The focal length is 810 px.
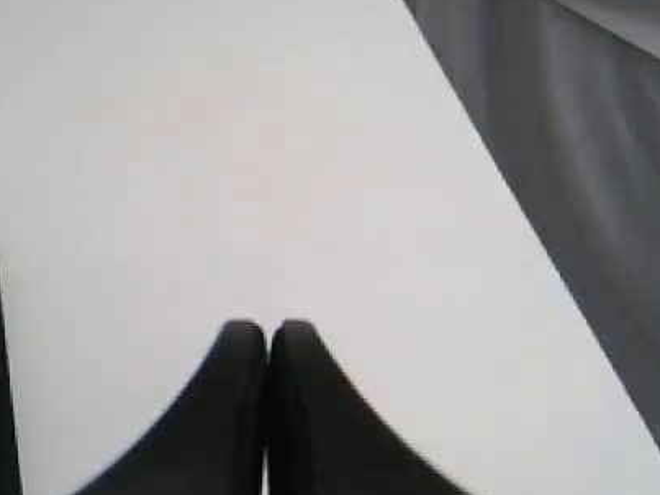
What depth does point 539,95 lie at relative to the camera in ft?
4.097

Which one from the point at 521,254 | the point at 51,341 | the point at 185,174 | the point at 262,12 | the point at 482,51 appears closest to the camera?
the point at 51,341

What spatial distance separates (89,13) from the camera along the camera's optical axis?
0.601 m

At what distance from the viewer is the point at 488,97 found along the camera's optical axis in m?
1.326

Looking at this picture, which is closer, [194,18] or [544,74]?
[194,18]

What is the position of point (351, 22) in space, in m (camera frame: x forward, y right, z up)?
(0.706, 0.019, 0.199)

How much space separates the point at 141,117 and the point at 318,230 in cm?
15.1

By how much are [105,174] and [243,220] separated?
0.323ft

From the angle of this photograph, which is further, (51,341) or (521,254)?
(521,254)

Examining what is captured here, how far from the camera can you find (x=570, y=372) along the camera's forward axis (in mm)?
582

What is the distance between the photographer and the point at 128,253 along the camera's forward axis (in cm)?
50.5

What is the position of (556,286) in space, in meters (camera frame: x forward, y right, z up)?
(0.622, 0.166, -0.028)

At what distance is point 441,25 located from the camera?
1378mm

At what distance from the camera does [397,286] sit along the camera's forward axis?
570 millimetres

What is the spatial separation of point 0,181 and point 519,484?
1.234ft

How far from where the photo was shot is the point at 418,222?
609 millimetres

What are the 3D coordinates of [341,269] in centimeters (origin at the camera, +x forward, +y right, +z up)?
(56.1, 0.8, -1.5)

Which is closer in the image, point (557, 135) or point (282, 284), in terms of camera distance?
point (282, 284)

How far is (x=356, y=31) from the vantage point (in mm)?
700

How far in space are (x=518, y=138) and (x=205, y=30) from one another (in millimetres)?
770

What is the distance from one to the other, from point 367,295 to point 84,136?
0.732 feet

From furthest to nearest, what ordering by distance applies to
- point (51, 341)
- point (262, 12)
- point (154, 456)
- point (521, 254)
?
point (262, 12) > point (521, 254) > point (51, 341) > point (154, 456)

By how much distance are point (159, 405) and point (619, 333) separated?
2.929 feet
